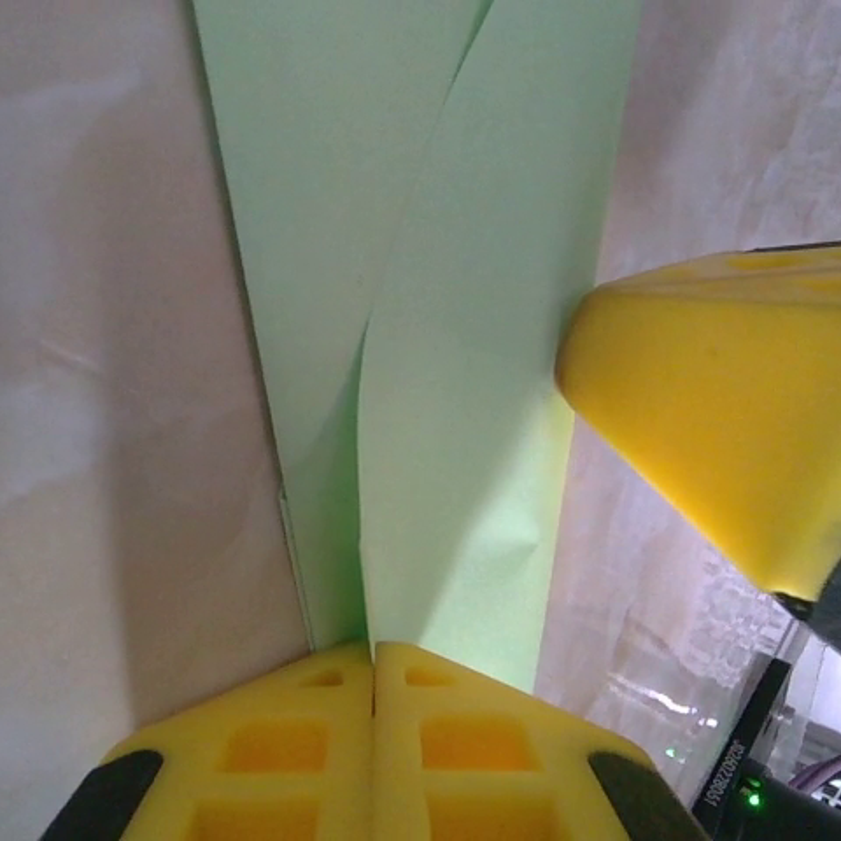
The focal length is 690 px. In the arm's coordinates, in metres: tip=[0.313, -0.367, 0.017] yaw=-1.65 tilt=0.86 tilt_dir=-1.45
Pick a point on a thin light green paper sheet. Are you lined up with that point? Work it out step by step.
Thin light green paper sheet: at (419, 148)
Spot straight below the gripper: (357, 669)
Error right in the picture ~ 0.008 m
Error up in the picture ~ 0.067 m
Picture right, in the arm's axes = (cos(yaw), sin(yaw)) = (cos(-1.65), sin(-1.65)) = (-0.079, -0.997)
Picture up, in the arm's axes = (-sin(yaw), cos(yaw)) = (0.997, -0.079)
Move = error right * picture right + error up * picture up = 0.008 * (-0.079, -0.997) + 0.067 * (0.997, -0.079) = (0.066, -0.013) m
Target = tip + move = (0.313, -0.367) + (0.066, -0.013) = (0.379, -0.380) m
Distance to move = sqrt(0.066**2 + (-0.013)**2) = 0.067 m
Lined up (within 0.02 m)? 0.067 >= 0.02, so no
